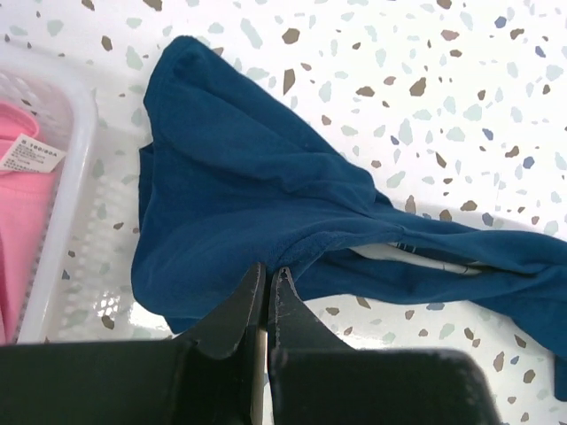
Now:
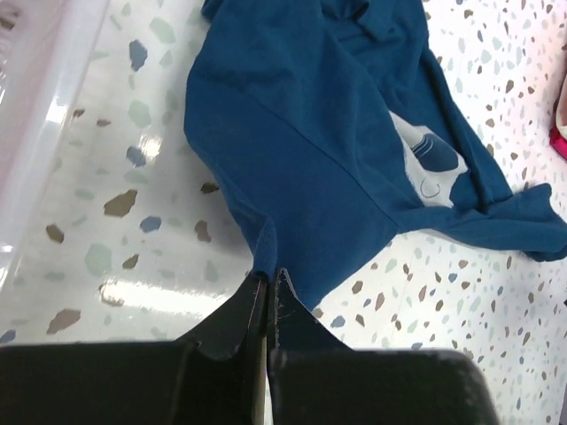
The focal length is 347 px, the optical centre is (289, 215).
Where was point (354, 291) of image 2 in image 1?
hidden
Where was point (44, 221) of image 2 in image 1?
[100, 313]
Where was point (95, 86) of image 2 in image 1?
[130, 202]
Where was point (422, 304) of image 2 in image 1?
[499, 374]
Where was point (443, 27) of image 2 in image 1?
[481, 58]
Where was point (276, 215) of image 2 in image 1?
hidden
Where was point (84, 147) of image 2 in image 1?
[125, 251]
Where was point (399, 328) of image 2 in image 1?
hidden
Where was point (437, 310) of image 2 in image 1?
[526, 382]
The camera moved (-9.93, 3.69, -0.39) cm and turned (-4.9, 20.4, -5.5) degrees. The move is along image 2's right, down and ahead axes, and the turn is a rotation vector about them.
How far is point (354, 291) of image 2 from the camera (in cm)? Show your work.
In image 1: hidden, so can't triangulate
Depth by eye ≈ 36.7 cm
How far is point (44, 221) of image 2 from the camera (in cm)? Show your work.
In image 1: (100, 313)
Lens distortion: small
Without the rotation = (100, 313) rotated by (4.9, -20.4, 5.5) degrees = (-113, 277)
Parallax in x = -113 − 44 = -157 px
Pixels from centre = -113 − 289 = -402 px
Depth = (focal length × move right − pixels from centre × move ahead) / parallax = (347 × (-9.93) − (-402) × (-0.39)) / (-157) = (-3445.71 − 156.78) / (-157) = -3602.49 / (-157) = 22.9 cm
